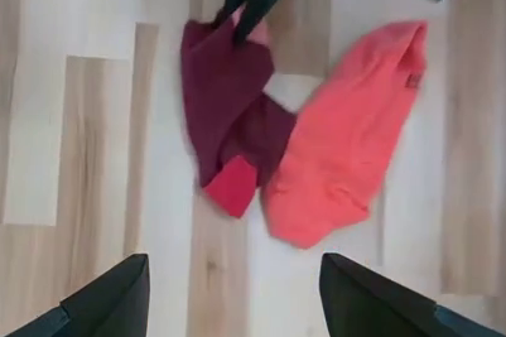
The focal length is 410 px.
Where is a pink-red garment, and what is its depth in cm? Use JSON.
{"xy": [324, 183], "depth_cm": 26.0}
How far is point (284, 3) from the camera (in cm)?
28.0
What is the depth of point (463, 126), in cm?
28.9
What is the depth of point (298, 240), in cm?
26.1
